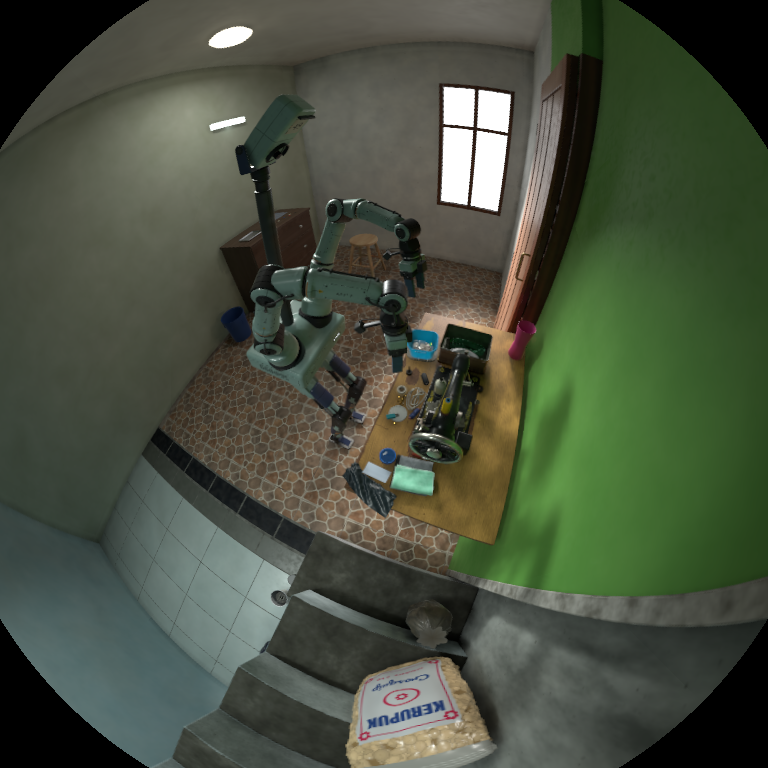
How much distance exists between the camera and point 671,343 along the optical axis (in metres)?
0.219

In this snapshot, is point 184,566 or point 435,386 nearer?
point 435,386

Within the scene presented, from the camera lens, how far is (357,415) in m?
1.786

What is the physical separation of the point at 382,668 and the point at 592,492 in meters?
0.931

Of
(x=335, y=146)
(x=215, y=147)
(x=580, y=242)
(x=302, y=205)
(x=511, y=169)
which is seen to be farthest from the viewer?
(x=302, y=205)

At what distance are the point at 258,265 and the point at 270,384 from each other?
104.1cm

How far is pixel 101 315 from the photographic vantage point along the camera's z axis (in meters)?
1.104

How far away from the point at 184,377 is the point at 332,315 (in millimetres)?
1842

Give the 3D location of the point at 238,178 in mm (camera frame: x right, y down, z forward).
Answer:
(-1358, -1918, 1760)

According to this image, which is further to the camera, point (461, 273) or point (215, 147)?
point (461, 273)

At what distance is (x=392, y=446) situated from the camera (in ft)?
2.912

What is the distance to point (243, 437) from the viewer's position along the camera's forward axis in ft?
5.767

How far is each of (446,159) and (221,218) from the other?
2.265 meters

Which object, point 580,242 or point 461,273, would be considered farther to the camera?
point 461,273

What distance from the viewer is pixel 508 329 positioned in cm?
122.1

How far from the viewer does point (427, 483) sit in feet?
2.590

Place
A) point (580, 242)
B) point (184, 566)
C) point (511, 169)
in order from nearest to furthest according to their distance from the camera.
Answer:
1. point (580, 242)
2. point (184, 566)
3. point (511, 169)

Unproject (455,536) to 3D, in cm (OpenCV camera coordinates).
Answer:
(40.4, 86.2, 133.2)

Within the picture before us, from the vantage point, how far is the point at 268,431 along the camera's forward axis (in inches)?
70.16

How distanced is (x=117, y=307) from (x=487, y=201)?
347.1cm

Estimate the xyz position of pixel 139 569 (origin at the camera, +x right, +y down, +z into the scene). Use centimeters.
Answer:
(-183.8, 139.5, 108.6)

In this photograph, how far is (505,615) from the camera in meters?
0.566

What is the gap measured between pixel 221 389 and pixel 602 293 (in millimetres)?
2464
